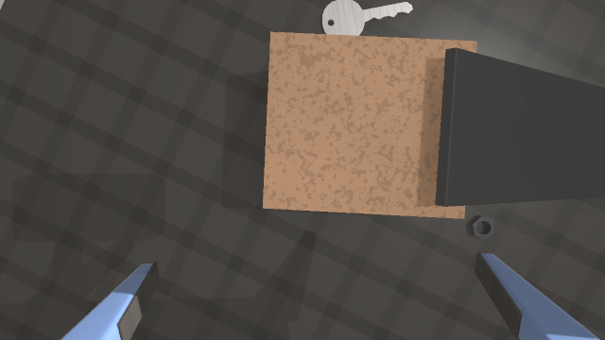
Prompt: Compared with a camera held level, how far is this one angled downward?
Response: Roughly 87°.

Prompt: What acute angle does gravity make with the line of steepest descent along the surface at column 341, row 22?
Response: Roughly 90°.

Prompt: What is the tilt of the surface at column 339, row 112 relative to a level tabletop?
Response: Roughly 0°.

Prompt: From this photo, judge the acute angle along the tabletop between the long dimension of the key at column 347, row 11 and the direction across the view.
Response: Roughly 19°.

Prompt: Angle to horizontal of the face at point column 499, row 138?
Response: Roughly 36°.

